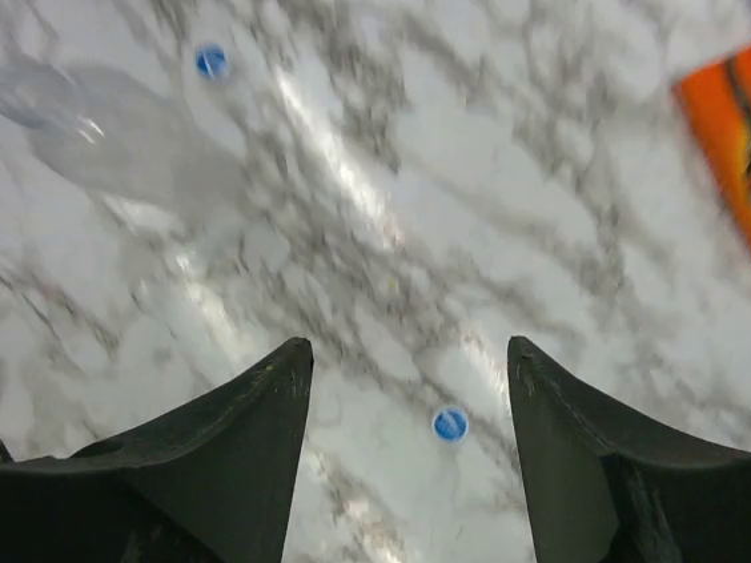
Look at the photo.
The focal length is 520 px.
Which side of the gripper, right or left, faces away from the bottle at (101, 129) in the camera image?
right
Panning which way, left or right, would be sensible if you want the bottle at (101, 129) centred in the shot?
left
